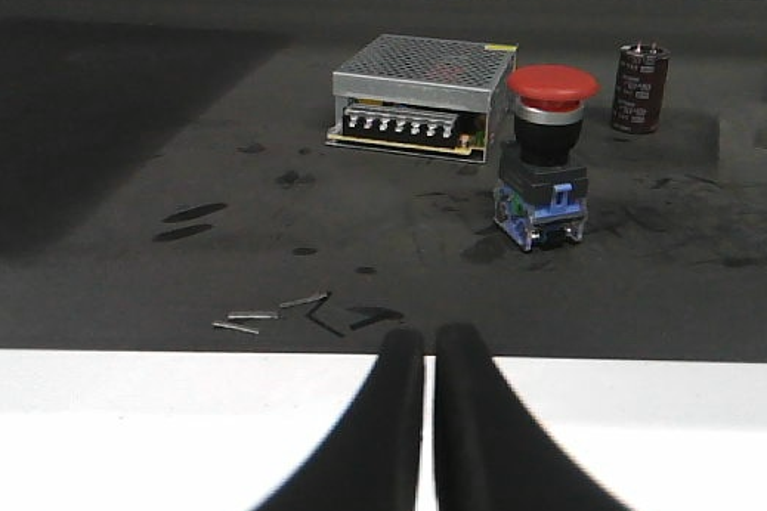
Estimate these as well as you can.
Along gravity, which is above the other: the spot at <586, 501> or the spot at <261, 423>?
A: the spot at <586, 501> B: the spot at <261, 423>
A
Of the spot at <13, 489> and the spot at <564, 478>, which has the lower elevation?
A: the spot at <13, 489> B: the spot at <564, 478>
A
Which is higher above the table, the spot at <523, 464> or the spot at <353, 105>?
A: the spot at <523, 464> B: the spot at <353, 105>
A
